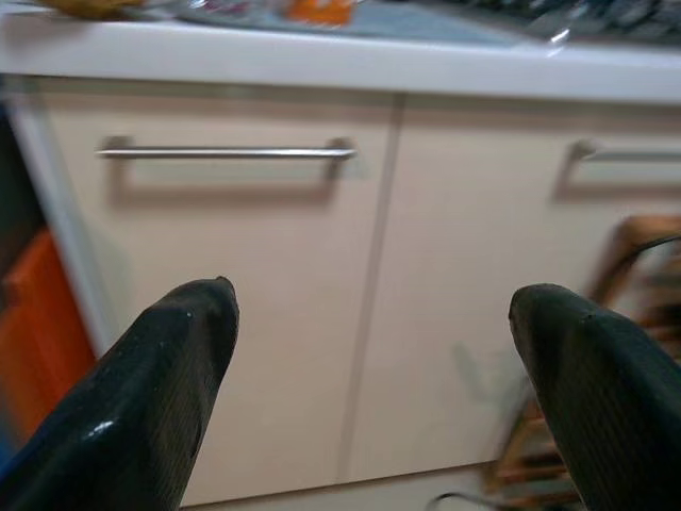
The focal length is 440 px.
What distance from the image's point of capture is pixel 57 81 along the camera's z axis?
0.304 meters

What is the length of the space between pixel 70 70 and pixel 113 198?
0.345 ft

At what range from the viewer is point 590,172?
454mm

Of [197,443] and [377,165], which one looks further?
[377,165]

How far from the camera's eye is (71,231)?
1.237 feet

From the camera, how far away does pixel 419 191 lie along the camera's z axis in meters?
0.432

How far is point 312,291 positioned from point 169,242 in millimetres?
157

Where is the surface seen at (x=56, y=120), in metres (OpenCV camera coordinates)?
(-0.212, -0.101, 0.319)

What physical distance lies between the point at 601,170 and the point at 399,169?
224 millimetres

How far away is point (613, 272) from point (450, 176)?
0.256 metres

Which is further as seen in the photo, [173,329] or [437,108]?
[437,108]

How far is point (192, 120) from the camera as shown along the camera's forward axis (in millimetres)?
341

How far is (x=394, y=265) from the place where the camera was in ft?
1.579

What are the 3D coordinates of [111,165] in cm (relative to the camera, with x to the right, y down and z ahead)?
(-18.8, -7.4, 34.9)

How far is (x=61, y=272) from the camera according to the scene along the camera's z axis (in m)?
0.400

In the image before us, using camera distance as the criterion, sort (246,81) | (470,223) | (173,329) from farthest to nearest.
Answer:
1. (470,223)
2. (246,81)
3. (173,329)

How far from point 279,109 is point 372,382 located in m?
0.397

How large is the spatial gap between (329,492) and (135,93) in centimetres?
77.5

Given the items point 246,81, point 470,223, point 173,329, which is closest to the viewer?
point 173,329

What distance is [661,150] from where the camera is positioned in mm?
451

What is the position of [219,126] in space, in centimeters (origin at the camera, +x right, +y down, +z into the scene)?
(-10.0, -10.5, 34.9)

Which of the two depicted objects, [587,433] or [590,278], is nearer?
[587,433]

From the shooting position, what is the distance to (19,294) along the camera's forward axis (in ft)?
1.287
